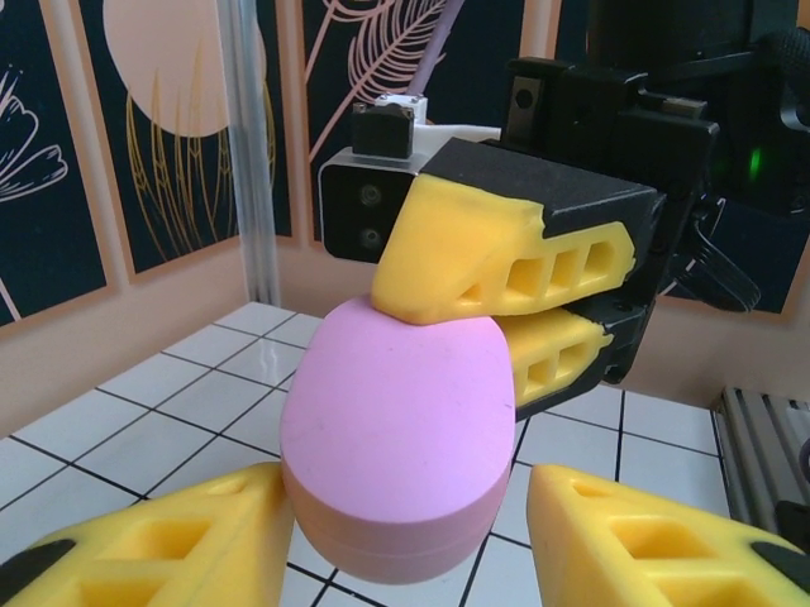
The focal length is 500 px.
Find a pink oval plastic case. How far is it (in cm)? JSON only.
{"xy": [398, 417], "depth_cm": 7.9}
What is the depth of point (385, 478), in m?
0.072
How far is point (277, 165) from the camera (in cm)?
80.5
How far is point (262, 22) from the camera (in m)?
0.723
